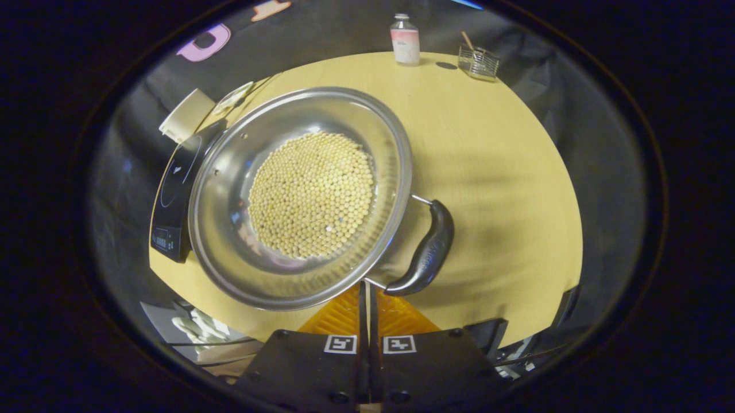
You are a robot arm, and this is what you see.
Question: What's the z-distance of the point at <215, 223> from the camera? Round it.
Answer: 8 in

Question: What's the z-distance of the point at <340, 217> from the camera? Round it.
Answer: 8 in

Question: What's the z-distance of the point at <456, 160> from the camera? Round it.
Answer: 8 in

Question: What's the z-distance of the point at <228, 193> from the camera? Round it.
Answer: 9 in

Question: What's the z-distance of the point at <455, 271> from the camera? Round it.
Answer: 7 in

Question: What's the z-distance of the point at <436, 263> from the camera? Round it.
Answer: 5 in

